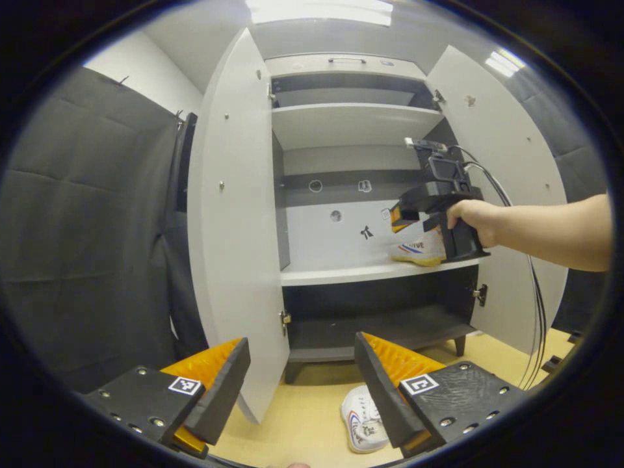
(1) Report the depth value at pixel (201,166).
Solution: Depth: 13.0 cm.
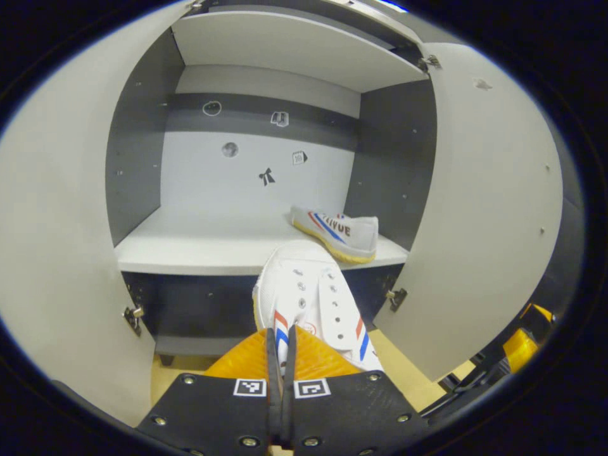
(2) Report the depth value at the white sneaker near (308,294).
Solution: Depth: 16.3 cm.
